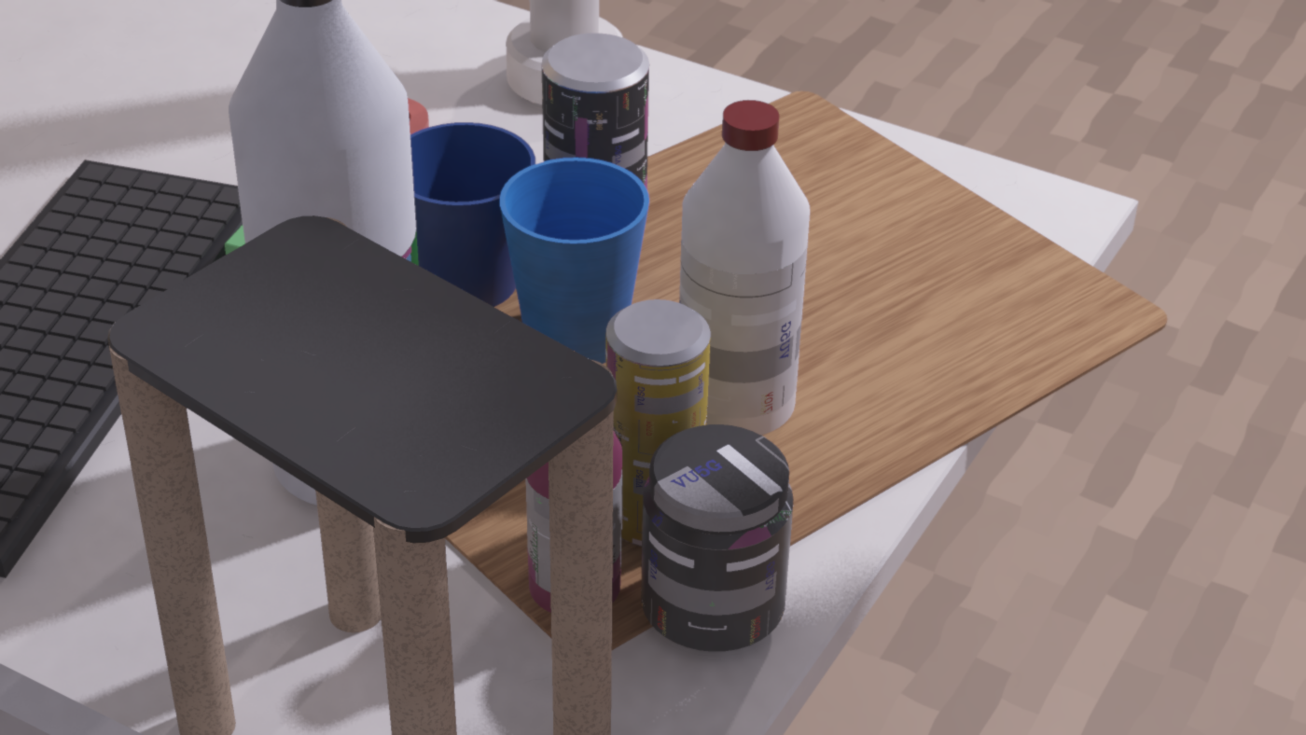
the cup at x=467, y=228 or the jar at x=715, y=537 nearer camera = the jar
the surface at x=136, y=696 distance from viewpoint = 107.9cm
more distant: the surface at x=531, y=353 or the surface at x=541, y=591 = the surface at x=541, y=591
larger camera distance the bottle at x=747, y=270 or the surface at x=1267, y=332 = the surface at x=1267, y=332
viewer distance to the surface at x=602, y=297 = 124.2cm
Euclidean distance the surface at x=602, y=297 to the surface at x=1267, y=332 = 147.8cm
